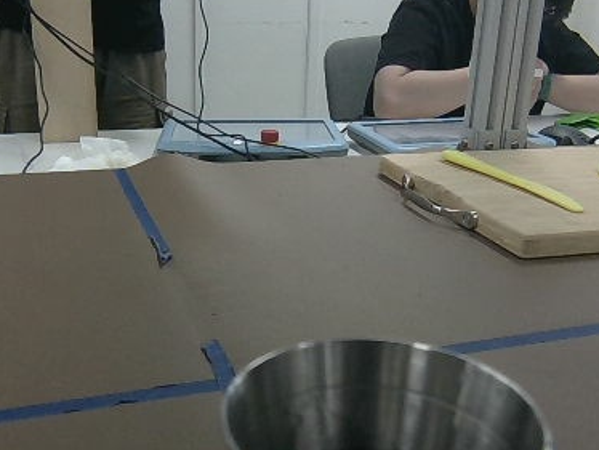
(1) I'd like the distance from the camera to pixel (61, 16).
a: 2323 millimetres
b: 613 millimetres
c: 315 millimetres
d: 1193 millimetres
Solution: d
(2) distance from pixel (353, 290) to pixel (104, 319)?
a: 73 millimetres
b: 18 millimetres
c: 147 millimetres
d: 36 millimetres
Solution: c
(3) camera to pixel (135, 314) distance pls
a: 407 millimetres
b: 773 millimetres
c: 1468 millimetres
d: 2789 millimetres
Solution: a
